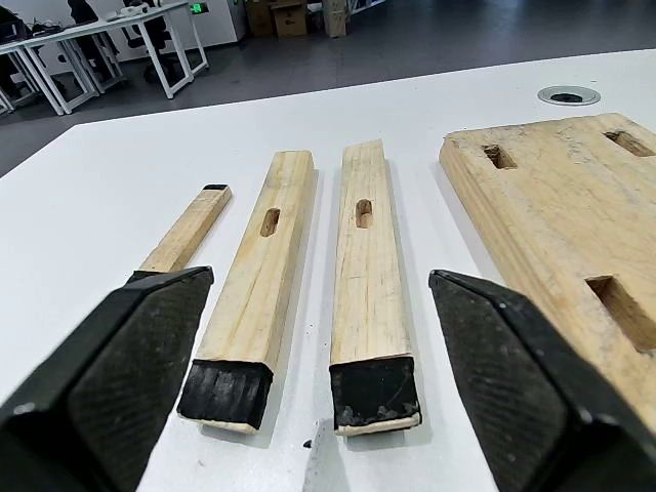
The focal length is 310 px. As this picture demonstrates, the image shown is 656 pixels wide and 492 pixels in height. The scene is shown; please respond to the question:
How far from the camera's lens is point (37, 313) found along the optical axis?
215 mm

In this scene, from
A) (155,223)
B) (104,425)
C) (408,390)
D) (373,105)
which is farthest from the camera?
(373,105)

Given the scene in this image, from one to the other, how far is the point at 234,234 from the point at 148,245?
0.235 feet

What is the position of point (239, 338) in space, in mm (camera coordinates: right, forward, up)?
(-41, 143, -35)

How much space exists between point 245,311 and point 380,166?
0.159m

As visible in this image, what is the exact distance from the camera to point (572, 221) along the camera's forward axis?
0.548ft

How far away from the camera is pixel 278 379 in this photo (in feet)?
0.511

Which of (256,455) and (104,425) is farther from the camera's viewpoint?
(256,455)

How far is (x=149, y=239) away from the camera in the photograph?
25.6 cm

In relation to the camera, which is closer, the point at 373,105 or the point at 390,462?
the point at 390,462

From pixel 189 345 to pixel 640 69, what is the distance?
56.1 centimetres

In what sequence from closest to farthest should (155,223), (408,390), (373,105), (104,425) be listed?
(104,425) < (408,390) < (155,223) < (373,105)

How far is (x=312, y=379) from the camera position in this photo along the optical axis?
0.154 metres

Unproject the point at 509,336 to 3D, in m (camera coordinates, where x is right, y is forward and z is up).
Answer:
(0.035, 0.060, -0.014)

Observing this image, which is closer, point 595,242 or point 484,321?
point 484,321

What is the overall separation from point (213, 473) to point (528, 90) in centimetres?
46.2

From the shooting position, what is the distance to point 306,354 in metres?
0.164

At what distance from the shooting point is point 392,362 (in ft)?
0.428

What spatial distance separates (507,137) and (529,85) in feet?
0.654

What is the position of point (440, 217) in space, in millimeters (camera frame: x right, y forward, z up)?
(81, 225, 32)

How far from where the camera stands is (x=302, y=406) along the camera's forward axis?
0.146m

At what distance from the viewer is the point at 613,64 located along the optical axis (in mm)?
384

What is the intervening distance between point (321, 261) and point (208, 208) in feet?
0.359
